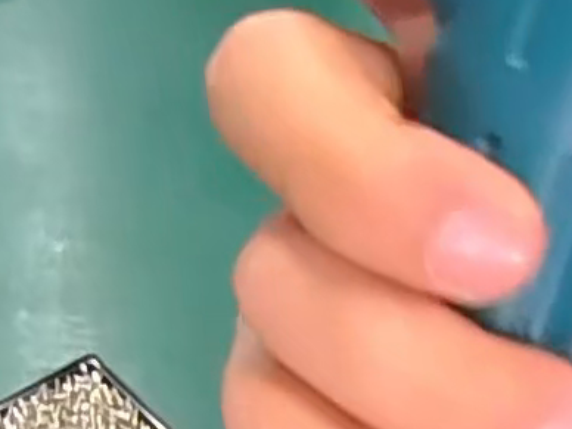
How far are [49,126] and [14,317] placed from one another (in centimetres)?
14.0

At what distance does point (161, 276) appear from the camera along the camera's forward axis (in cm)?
40.5

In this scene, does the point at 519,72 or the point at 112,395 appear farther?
the point at 112,395

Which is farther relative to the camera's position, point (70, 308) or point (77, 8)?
point (77, 8)

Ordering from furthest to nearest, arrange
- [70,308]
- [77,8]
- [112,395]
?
[77,8] > [70,308] > [112,395]

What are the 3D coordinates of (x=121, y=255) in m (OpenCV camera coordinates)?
(-0.071, 0.018, 0.409)

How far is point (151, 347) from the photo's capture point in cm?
36.6

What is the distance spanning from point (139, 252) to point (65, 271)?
0.038m

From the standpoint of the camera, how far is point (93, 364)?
322 mm

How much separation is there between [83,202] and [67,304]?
0.070 meters

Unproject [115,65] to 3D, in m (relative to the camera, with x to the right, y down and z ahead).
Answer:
(-0.096, -0.083, 0.544)

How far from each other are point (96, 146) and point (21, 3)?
0.149 metres

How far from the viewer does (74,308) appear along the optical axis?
1.226ft

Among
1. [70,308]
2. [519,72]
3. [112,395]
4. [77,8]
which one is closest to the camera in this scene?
[519,72]

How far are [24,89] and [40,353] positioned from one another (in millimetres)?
188

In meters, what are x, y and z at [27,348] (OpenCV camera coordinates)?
(-0.099, 0.051, 0.355)

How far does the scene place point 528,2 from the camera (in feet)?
0.403

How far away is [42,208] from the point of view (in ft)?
1.384

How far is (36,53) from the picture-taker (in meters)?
0.527

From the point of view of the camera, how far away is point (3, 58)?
51.4 centimetres

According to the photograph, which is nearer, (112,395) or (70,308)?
(112,395)

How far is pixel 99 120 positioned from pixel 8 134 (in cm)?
4.8

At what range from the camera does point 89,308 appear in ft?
1.229
